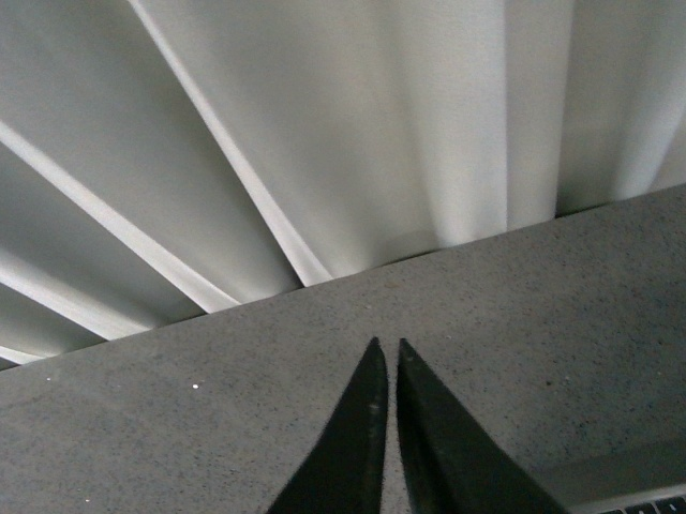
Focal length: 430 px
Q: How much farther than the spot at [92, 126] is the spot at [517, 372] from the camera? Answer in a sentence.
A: Seen from the camera, the spot at [517, 372] lies further off than the spot at [92, 126] by about 6.9 cm.
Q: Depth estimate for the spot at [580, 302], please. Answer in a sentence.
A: In this image, the depth of the spot at [580, 302] is roughly 37.4 cm.
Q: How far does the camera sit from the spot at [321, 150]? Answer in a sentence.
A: From the viewpoint of this photo, the spot at [321, 150] is 34.3 cm away.
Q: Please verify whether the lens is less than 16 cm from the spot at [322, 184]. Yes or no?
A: no
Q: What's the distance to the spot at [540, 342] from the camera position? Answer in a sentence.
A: The spot at [540, 342] appears at a camera distance of 36.4 cm.
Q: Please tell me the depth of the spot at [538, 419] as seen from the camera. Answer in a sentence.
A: The distance from the camera to the spot at [538, 419] is 33.0 cm.
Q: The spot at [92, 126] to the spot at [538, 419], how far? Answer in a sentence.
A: The spot at [92, 126] and the spot at [538, 419] are 38.7 cm apart.
